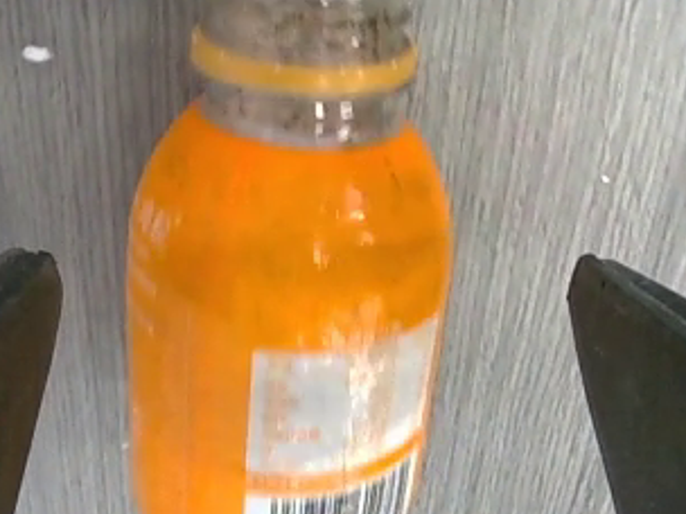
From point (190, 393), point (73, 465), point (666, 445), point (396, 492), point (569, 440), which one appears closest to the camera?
point (666, 445)

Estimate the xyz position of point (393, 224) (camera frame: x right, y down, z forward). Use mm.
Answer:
(9, -6, 154)

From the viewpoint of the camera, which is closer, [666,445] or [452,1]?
[666,445]

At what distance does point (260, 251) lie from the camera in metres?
0.148

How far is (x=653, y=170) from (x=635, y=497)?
11.3 cm

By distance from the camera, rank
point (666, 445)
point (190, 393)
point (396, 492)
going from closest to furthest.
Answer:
1. point (666, 445)
2. point (190, 393)
3. point (396, 492)

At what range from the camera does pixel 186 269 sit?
5.99 inches

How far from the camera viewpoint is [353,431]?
16.5 centimetres

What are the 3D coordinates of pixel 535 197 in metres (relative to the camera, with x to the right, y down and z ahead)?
(0.047, -0.015, 0.217)

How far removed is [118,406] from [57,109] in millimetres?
87

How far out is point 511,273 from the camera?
9.04 inches

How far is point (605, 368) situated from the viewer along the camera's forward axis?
0.432 ft

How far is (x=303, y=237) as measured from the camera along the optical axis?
0.148 meters

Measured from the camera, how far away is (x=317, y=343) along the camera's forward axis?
153 millimetres

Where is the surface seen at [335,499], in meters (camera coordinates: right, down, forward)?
(-0.002, 0.045, 0.172)

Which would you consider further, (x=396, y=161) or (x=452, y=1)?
(x=452, y=1)

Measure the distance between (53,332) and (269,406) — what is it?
39 mm

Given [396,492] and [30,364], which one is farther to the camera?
[396,492]

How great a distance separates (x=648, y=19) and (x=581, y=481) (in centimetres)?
14.9

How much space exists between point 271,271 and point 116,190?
6.8 cm

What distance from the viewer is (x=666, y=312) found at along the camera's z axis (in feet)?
0.373

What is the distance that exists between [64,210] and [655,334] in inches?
5.41

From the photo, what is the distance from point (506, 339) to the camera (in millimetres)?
243
